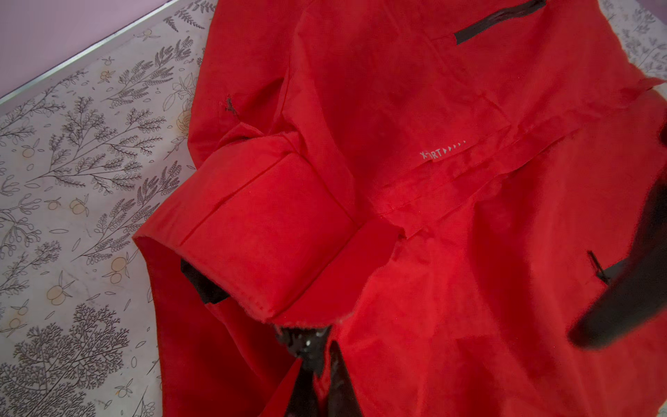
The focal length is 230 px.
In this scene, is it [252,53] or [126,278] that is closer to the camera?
[126,278]

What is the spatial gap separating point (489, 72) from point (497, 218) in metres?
0.115

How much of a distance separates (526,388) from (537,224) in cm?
11.7

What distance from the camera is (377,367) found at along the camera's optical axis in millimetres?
161

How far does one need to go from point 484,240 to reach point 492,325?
6.4 centimetres

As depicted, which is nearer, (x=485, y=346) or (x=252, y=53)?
(x=485, y=346)

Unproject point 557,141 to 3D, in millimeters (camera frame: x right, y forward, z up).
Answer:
(201, 203, 59)

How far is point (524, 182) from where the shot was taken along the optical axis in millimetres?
203

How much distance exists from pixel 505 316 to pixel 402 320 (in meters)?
0.088

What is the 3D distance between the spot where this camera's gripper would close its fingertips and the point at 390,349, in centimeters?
9.3

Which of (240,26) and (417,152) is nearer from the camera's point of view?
(417,152)

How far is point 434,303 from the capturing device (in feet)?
0.608

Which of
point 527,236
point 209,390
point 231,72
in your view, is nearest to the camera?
point 209,390

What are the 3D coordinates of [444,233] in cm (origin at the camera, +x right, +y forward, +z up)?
(9.8, 19.6, -1.6)

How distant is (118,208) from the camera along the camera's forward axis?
0.207 metres

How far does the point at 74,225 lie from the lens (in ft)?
0.655

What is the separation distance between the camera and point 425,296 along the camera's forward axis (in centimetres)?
18.3

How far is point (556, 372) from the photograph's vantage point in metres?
0.173

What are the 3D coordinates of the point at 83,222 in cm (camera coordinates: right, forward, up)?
(-21.0, 20.1, -0.7)

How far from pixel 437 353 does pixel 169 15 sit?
0.415 metres

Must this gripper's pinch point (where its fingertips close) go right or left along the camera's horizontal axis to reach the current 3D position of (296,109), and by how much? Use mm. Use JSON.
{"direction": "left", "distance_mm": 24}

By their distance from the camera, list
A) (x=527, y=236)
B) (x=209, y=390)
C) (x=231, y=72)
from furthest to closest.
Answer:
(x=231, y=72)
(x=527, y=236)
(x=209, y=390)

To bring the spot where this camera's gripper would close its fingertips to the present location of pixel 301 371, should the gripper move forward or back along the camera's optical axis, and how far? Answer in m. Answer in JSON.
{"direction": "back", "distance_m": 0.020}

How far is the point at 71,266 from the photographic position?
192 mm

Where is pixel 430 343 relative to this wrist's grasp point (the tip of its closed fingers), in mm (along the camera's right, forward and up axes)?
(79, 84, -43)

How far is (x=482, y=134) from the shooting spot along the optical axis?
18.9cm

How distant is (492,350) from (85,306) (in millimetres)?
324
